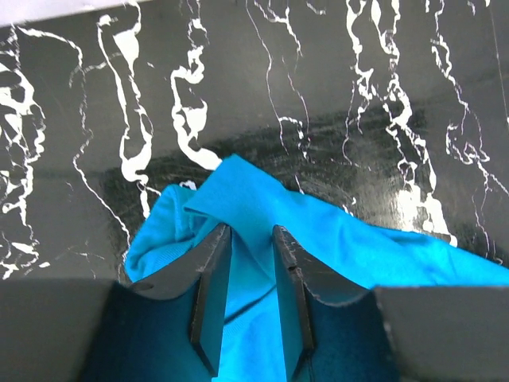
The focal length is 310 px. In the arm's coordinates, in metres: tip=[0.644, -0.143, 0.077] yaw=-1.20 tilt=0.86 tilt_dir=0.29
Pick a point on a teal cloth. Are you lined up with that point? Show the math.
Teal cloth: at (374, 258)
Where the gripper would land, going straight down: (247, 228)
Error right in the image ≈ 0.078 m
Error up in the image ≈ -0.018 m
Image right, in the arm's axes = (cos(yaw), sin(yaw)) = (cos(-1.20), sin(-1.20)) = (0.362, -0.932)
Image up, in the arm's axes = (-sin(yaw), cos(yaw)) = (0.932, 0.362)
Move = error right × image right + error up × image up = 0.078 × (0.362, -0.932) + (-0.018) × (0.932, 0.362) = (0.011, -0.079) m
New position = tip + move = (0.644, -0.143) + (0.011, -0.079) = (0.655, -0.222) m
Distance to move = √(0.011² + (-0.079)²) = 0.080 m
Lined up (within 0.02 m)? 0.080 ≥ 0.02, so no
